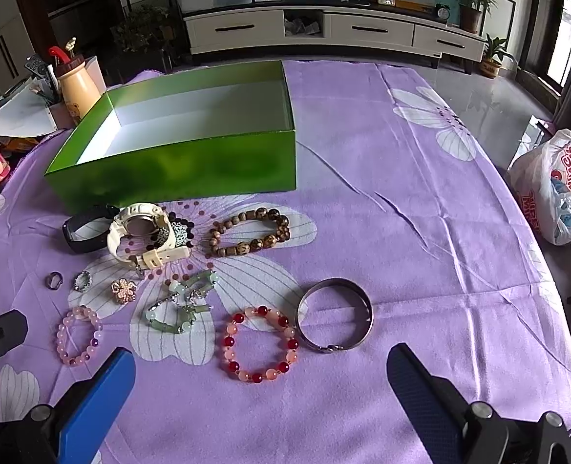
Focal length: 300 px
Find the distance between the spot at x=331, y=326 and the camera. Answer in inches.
8.7in

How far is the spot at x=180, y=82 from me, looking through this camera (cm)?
39.0cm

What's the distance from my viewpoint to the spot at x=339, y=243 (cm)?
26.9cm

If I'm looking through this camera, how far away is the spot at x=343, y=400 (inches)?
7.3in

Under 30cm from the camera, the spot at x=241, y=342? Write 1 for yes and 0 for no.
1

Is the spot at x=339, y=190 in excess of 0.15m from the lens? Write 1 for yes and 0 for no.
1

